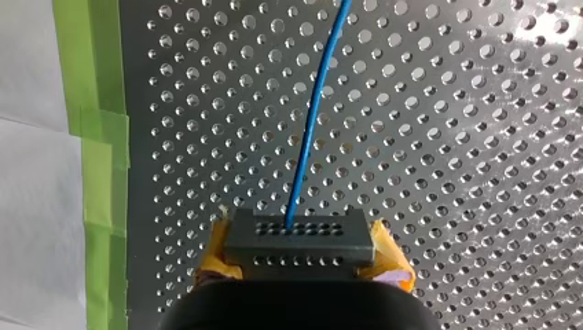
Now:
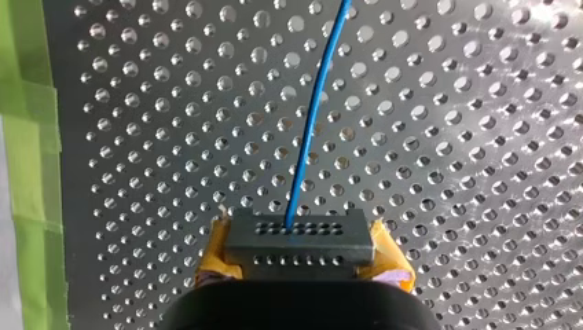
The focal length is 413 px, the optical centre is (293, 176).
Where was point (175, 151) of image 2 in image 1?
[226, 167]
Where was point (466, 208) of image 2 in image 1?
[475, 213]
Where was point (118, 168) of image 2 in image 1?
[178, 181]
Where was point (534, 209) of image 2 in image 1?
[533, 214]
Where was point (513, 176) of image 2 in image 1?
[514, 186]
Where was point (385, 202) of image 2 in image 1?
[405, 209]
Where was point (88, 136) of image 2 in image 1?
[154, 155]
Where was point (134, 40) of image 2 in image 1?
[196, 77]
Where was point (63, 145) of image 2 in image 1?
[132, 162]
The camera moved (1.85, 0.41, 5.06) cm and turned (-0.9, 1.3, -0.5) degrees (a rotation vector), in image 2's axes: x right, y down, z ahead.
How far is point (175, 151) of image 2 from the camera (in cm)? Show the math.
In image 1: (226, 167)
Lens distortion: small
Corrected for the turn = (226, 167) rotated by (0.9, -1.3, 0.5) degrees = (216, 160)
Parallax in x = 216 - 175 = 41 px
Pixels from centre = 216 - 293 = -77 px
Depth = (focal length · move right - pixels from centre · move ahead) / parallax = (413 · 1.85 - (-77) · 5.06) / 41 = (764.05 - (-389.62)) / 41 = 1153.67 / 41 = 28.1 cm
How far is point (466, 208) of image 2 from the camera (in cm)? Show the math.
In image 1: (475, 213)
Lens distortion: small
Corrected for the turn = (475, 213) rotated by (0.9, -1.3, 0.5) degrees = (463, 208)
Parallax in x = 463 - 466 = -3 px, too small to triangulate
Depth ≈ 27.3 cm
